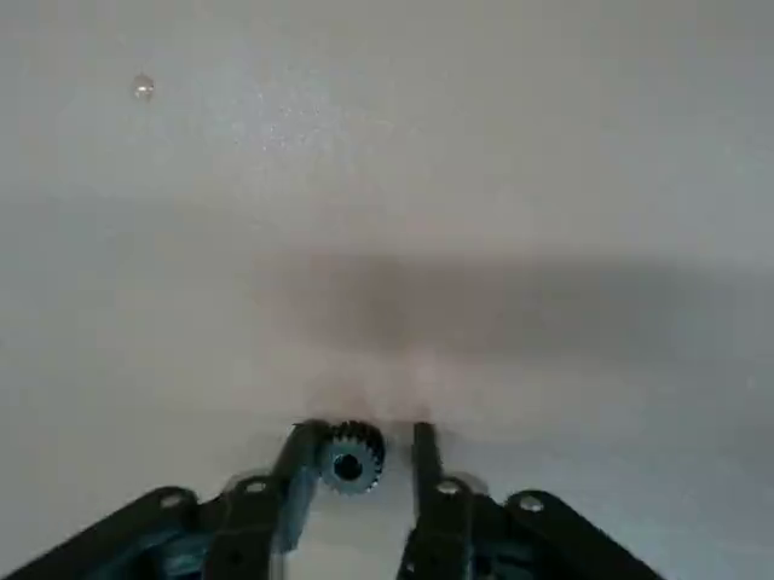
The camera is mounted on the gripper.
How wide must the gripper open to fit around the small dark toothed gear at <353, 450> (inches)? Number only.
0.8

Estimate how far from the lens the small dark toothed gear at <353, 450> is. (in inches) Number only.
5.6

